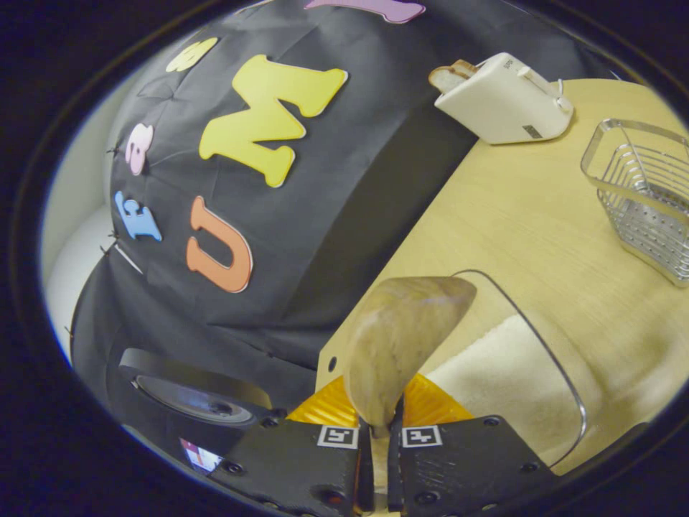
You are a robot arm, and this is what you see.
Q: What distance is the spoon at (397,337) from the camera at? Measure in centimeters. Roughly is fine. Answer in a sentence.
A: Along the camera's viewing axis, the spoon at (397,337) is 7cm out.
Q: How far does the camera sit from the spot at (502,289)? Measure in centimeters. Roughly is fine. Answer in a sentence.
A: In camera coordinates, the spot at (502,289) has a depth of 24cm.
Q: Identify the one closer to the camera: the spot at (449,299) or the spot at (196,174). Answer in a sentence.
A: Of the spot at (449,299) and the spot at (196,174), the camera is closer to the spot at (449,299).
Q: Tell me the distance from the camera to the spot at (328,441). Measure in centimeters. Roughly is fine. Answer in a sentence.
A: From where the picture was taken, the spot at (328,441) is about 5cm away.
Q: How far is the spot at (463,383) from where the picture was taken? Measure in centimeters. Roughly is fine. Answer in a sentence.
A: In camera coordinates, the spot at (463,383) has a depth of 21cm.
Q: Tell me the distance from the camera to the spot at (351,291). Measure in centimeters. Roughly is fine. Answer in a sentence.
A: The estimated depth of the spot at (351,291) from the camera is 73cm.
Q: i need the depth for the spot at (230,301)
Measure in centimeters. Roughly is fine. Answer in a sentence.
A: The spot at (230,301) appears at a camera distance of 81cm.
